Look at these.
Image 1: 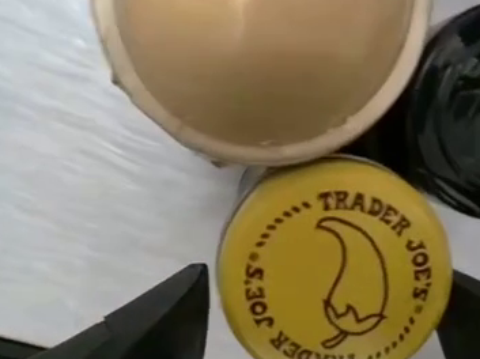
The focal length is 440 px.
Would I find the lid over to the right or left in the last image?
right
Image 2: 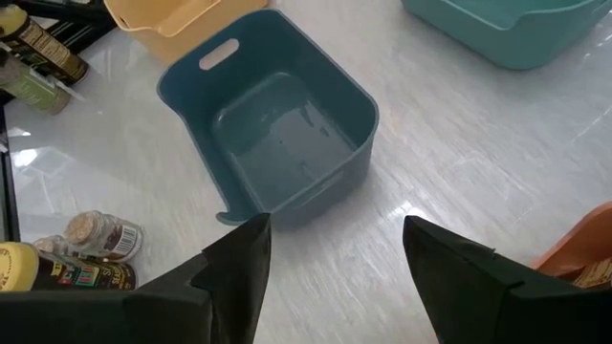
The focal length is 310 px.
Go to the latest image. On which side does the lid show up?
left
